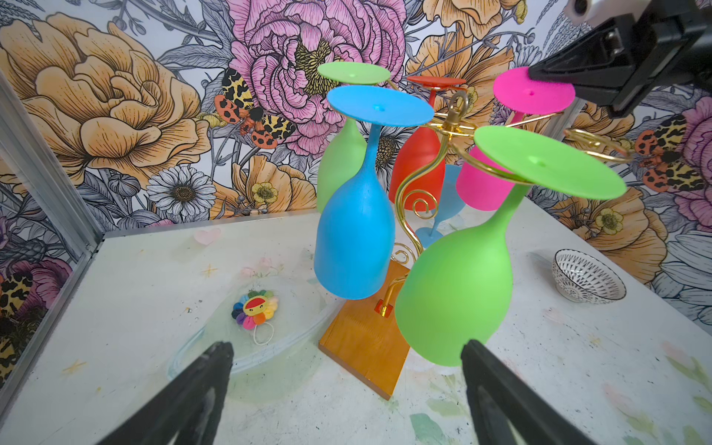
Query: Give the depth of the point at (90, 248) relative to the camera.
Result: 51 centimetres
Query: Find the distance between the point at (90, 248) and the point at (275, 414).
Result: 50 centimetres
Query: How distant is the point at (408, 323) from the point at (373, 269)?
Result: 5 centimetres
